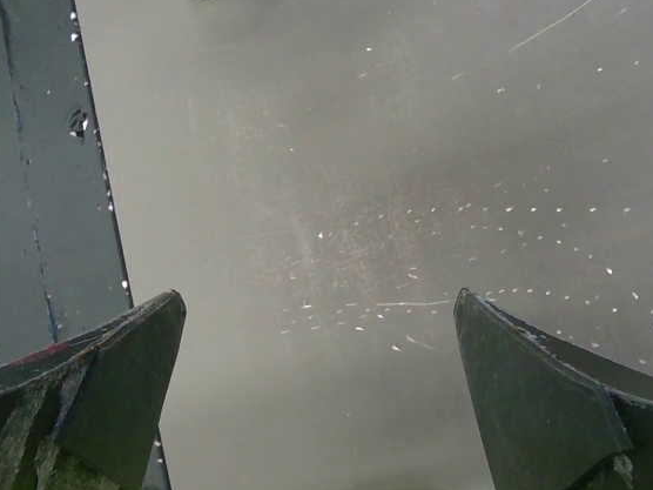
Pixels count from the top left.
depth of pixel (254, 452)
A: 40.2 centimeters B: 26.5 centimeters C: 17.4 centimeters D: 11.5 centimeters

B: 26.5 centimeters

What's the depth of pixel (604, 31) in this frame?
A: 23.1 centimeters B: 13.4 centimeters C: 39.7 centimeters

A: 23.1 centimeters

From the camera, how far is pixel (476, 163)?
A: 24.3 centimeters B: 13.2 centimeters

A: 24.3 centimeters

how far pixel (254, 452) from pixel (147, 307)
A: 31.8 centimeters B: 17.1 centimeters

B: 17.1 centimeters

